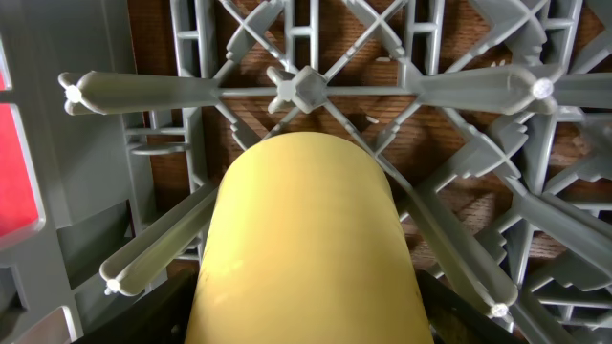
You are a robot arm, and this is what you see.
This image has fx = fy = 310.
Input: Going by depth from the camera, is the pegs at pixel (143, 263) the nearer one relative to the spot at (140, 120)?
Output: yes
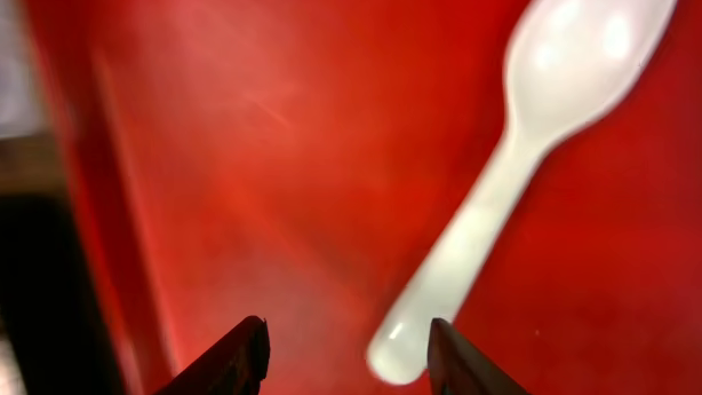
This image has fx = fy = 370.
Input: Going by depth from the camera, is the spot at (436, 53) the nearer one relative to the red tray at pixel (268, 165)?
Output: yes
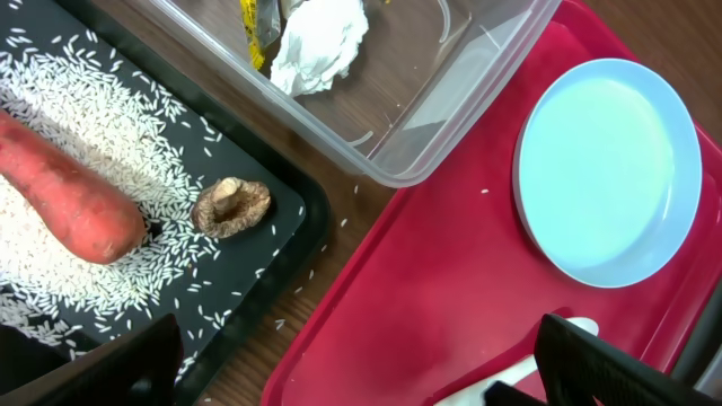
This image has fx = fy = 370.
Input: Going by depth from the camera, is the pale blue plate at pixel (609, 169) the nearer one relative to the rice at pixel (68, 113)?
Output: no
